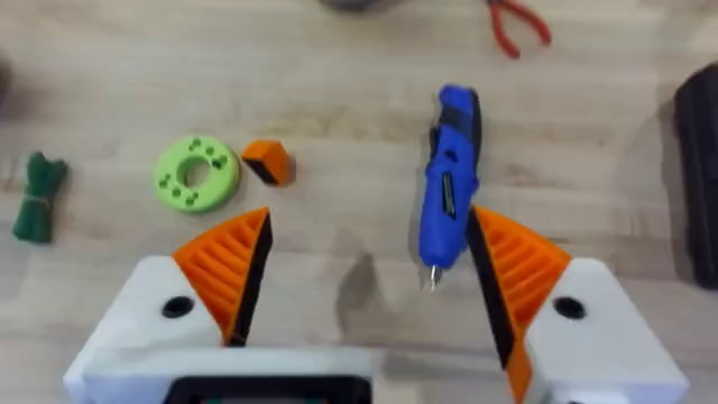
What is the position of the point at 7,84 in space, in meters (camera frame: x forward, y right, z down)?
(0.517, -0.450, -0.141)

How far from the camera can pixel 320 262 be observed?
43.3 cm

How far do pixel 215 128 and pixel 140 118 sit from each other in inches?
3.75

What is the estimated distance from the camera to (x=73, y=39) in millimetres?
534

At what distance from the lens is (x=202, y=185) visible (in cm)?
44.1

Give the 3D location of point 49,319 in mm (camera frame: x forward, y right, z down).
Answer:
(430, -330, 130)

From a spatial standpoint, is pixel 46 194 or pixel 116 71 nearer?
pixel 46 194

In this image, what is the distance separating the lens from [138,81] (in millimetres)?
509

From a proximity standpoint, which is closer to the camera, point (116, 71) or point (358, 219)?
point (358, 219)

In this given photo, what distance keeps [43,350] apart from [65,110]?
27.8cm

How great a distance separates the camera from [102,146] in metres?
0.484

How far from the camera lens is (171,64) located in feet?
1.689

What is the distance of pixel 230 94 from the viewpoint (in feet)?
1.630

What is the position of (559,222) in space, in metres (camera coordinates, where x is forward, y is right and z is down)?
(0.434, 0.206, 0.028)

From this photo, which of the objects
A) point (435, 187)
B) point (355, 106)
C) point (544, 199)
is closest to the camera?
point (435, 187)

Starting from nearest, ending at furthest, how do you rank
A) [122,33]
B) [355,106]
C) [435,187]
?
[435,187] → [355,106] → [122,33]

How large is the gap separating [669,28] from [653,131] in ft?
0.486

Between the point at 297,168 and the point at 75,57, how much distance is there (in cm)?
33.5

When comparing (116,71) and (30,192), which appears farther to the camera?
(116,71)

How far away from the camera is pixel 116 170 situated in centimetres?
47.4

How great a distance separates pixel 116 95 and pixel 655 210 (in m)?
0.633

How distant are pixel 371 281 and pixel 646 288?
0.276 meters

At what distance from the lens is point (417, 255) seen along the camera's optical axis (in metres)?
0.430
